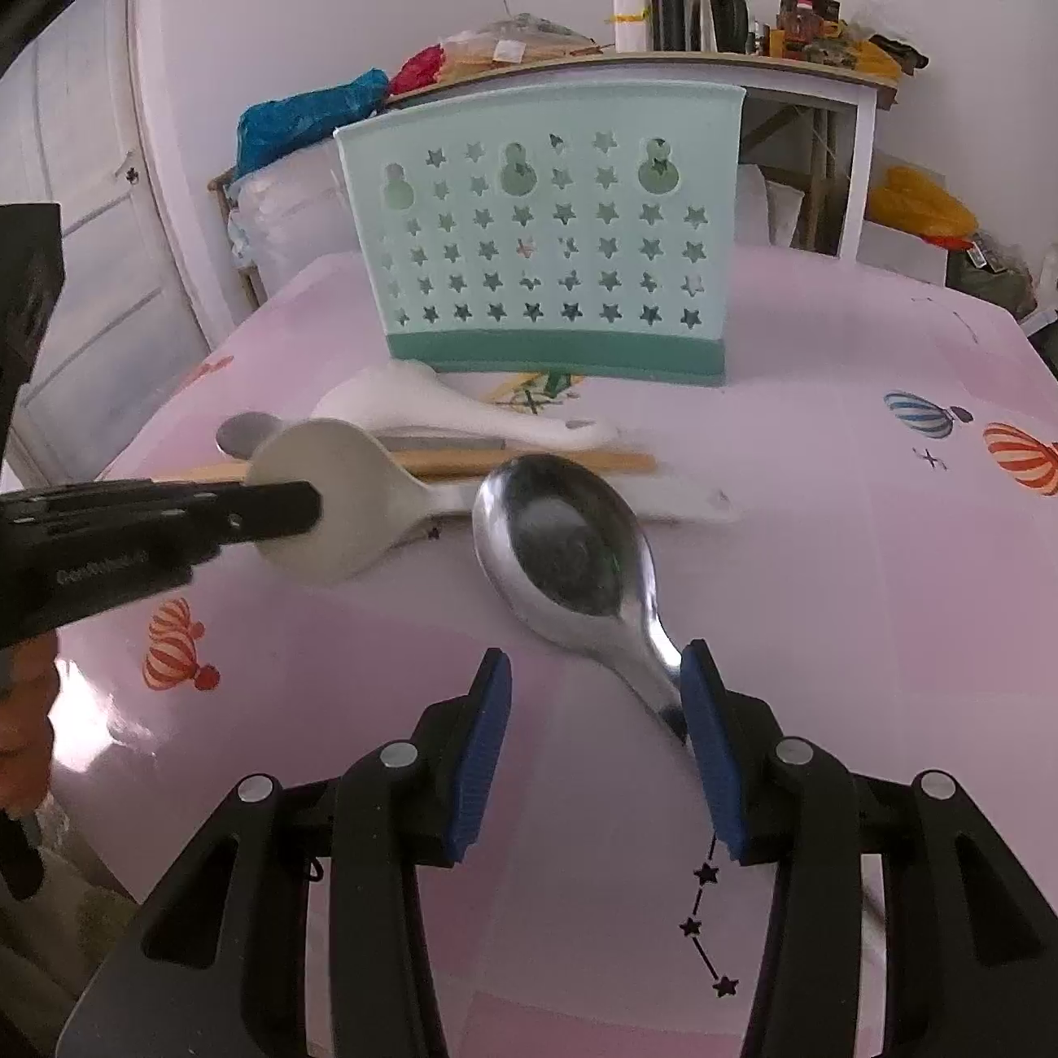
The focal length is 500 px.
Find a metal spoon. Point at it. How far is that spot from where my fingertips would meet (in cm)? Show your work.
Where the fingertips would meet: pixel (595, 675), depth ≈ 12.9 cm
Metal spoon: pixel (563, 548), depth ≈ 13.7 cm
Ahead = object depth - fingertip depth = 13.7 - 12.9 = 0.8 cm
Right of the fingertips ≈ -0.9 cm
Down from the fingertips ≈ -3.3 cm
Total distance = √(ahead² + right² + down²) = √(0.8² + (-0.9)² + (-3.3)²) = 3.5 cm
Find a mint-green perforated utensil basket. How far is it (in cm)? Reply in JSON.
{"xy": [549, 225], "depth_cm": 18.6}
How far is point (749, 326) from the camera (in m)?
0.274
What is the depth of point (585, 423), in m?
0.202
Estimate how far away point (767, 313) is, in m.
0.287
